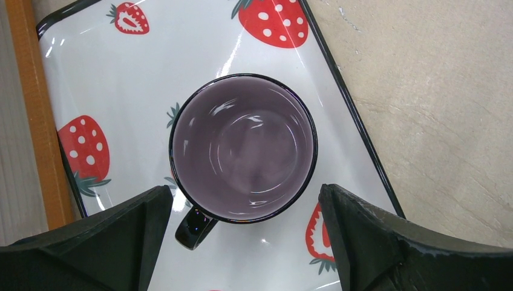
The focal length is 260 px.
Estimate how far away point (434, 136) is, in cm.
22.7
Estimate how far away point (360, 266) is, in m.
0.10
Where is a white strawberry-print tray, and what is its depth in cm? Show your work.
Position in the image: (132, 54)
Endpoints: (62, 145), (371, 145)
Size in pixels = 371 - 62 = 309 px
Actual size ≈ 28.6 cm
Depth = focal length * actual size / size in pixels = 260 * 28.6 / 309 = 24.1 cm
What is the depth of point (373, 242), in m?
0.09
